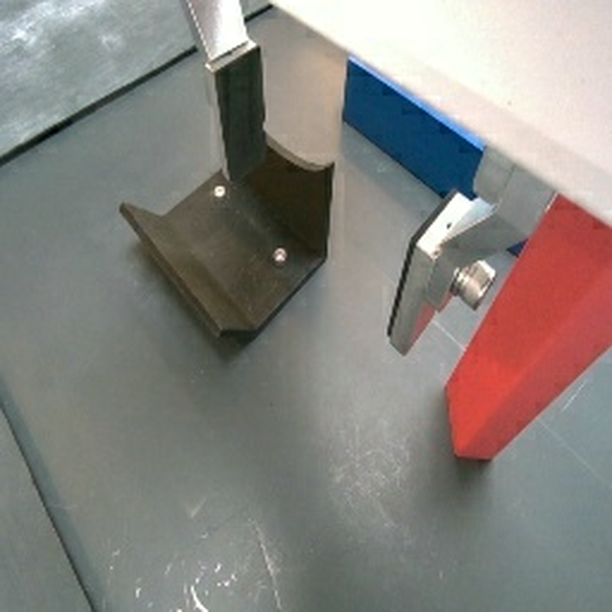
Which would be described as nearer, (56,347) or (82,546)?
(82,546)

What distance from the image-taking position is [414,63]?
7.3 cm

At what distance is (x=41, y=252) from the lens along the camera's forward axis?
12.03 inches

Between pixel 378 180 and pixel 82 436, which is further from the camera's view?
pixel 378 180

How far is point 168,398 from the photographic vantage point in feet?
0.828

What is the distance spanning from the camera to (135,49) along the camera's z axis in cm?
39.8

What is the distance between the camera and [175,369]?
26.1cm

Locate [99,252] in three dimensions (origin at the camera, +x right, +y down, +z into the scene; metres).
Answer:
(-0.165, -0.033, 0.306)

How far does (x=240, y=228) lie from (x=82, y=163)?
0.562 feet

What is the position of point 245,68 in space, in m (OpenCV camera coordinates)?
(-0.021, -0.068, 0.141)

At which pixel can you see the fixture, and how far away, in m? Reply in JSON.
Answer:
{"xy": [240, 240], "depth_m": 0.303}

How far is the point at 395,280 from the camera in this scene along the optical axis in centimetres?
29.5

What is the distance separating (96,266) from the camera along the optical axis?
0.982 ft

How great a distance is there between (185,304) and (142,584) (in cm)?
14.1

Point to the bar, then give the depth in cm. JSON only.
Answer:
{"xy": [534, 335], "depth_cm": 15.6}

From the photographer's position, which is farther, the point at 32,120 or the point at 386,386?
the point at 32,120

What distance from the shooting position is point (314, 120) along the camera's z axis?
0.381 meters

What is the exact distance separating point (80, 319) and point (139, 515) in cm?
12.5

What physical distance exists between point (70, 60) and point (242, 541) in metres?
0.381
